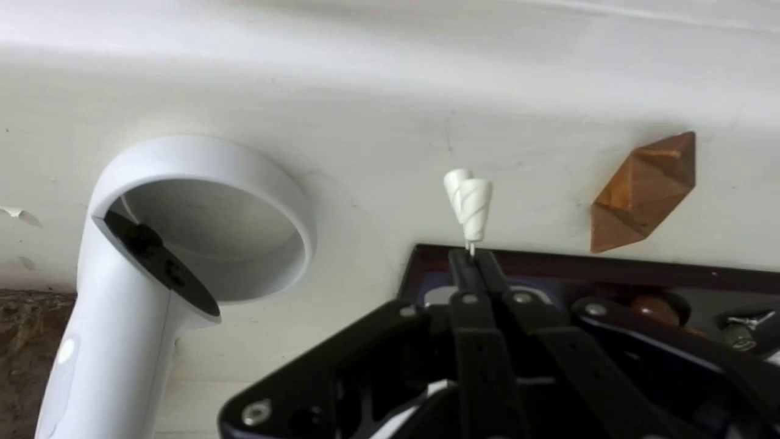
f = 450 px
[INFO] the brown faceted block at 646,189 aperture needed: 0.03 m.
[INFO] sensor-to-table at 365,183 distance: 0.20 m.
[INFO] the brown faceted block at 646,189 depth from viewpoint: 0.20 m.
